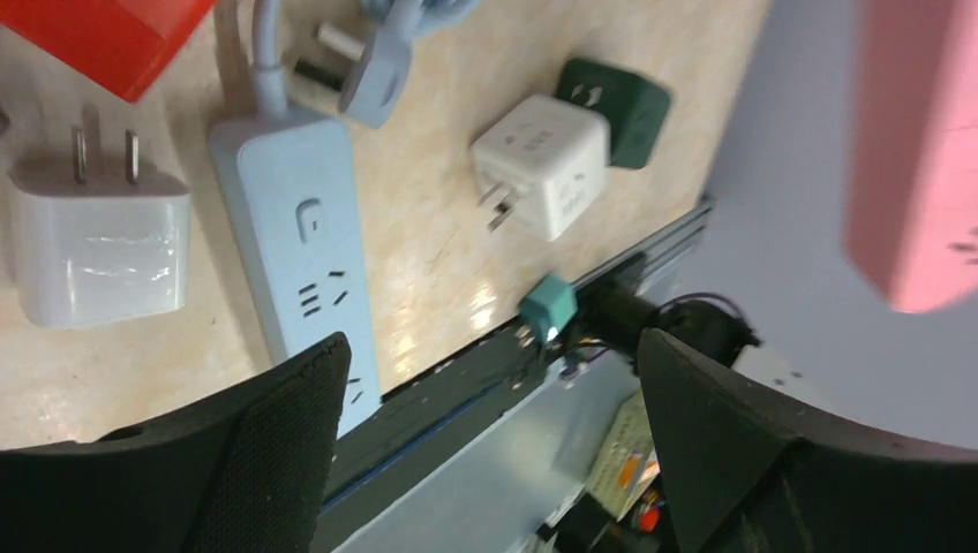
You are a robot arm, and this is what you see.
Is the light blue power strip @ column 302, row 248 left or right of the gripper, and by how much, in metres?

0.077 metres to the left

Is the gap between the fingertips and the white two-pin plug @ column 98, row 248 smaller than 0.052 metres? Yes or no?

no

fingertips to the light blue power strip @ column 302, row 248, forward component along the gripper's axis only, in metres?

0.054 metres

